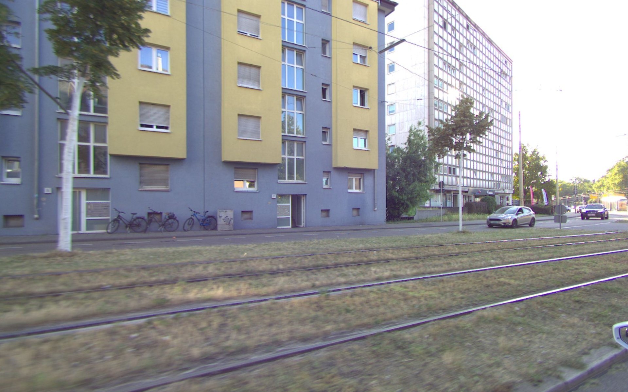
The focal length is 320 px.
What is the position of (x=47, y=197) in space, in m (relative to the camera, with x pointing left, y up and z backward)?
(11.75, 0.02, -14.06)

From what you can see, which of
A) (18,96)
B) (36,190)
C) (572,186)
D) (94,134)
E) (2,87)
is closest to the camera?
(2,87)

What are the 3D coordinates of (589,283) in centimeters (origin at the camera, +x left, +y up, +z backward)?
(-445, -133, -524)

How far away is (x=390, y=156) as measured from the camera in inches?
1015

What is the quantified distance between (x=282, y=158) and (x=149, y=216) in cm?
796

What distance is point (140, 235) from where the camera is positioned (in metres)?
14.8

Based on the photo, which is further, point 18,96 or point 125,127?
point 125,127

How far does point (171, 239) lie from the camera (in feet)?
45.6

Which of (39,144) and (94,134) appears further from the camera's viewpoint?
(94,134)

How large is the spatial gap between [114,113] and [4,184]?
16.7 ft

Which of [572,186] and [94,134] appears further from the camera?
[572,186]

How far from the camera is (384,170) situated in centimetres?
2532

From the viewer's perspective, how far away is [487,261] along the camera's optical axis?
281 inches

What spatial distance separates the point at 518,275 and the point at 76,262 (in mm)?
9036

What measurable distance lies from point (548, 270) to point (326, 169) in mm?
15640

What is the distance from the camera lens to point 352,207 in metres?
22.5

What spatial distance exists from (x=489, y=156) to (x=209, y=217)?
59.1m

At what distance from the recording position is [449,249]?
30.6 ft

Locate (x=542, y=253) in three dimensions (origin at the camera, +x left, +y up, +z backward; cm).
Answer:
(-582, -138, -829)

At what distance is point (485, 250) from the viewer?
8.94 m

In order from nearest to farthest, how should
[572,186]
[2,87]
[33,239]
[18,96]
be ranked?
[2,87]
[18,96]
[33,239]
[572,186]

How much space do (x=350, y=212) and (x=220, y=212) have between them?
29.0 feet

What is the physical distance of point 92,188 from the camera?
49.6 feet
